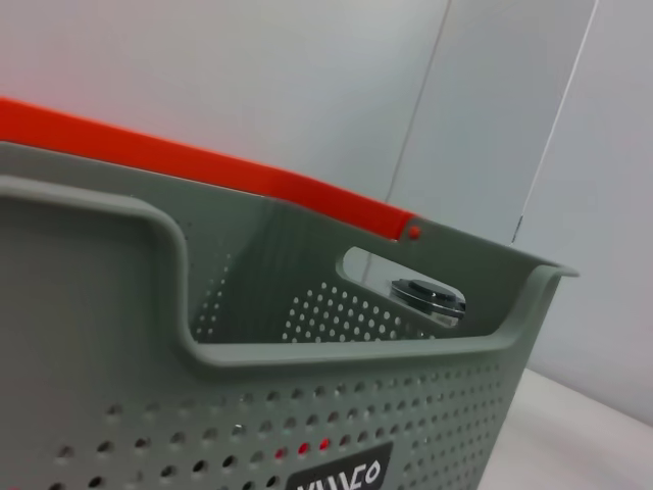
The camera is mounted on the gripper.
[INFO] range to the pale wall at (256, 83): 48.5 cm
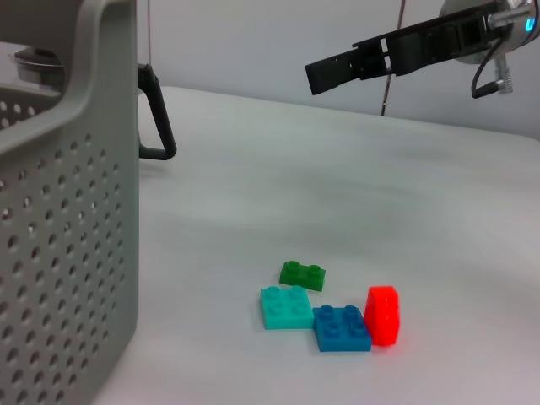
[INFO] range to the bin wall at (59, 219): 20.0 cm
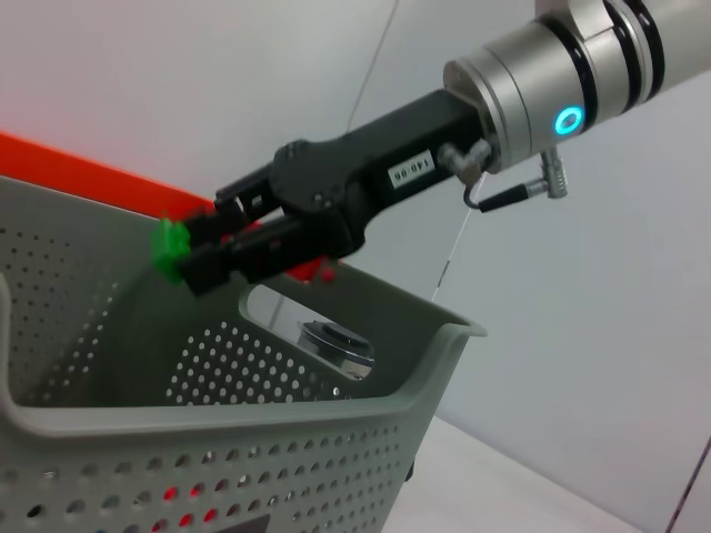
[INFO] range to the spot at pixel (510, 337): 94.2 cm
